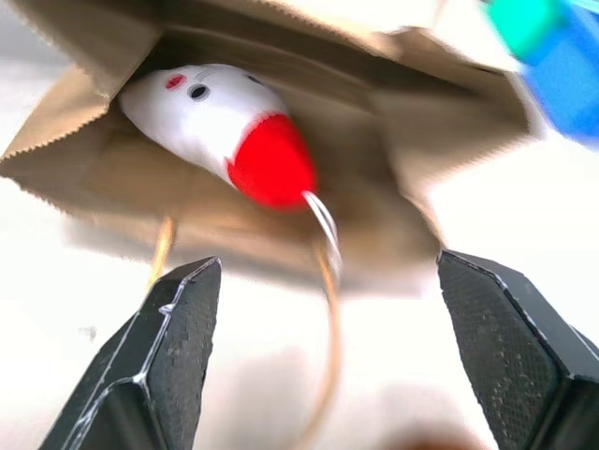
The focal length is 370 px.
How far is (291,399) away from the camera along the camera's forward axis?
14.7 cm

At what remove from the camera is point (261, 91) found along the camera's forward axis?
161 millimetres

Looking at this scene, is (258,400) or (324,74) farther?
(324,74)

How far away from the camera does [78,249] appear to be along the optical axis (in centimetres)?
15.5

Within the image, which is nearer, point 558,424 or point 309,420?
point 558,424

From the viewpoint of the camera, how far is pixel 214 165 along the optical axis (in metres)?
0.154

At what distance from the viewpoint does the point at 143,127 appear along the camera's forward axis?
0.551 feet

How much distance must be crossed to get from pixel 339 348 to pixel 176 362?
107 mm

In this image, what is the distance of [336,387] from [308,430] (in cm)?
2.0

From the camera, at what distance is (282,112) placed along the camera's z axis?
0.158 meters

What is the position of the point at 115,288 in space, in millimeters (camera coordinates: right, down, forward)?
(-74, 26, 152)

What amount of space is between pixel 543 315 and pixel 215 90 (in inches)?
5.53

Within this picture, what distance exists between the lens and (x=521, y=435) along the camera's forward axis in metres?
0.065

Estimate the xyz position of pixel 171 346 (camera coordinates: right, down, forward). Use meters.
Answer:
(-0.022, 0.022, 0.066)

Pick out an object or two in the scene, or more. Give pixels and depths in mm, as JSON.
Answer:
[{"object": "white cone toy", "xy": [220, 127], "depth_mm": 150}]

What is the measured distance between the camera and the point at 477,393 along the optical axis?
8.1 cm

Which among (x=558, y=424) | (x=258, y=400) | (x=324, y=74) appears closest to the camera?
(x=558, y=424)
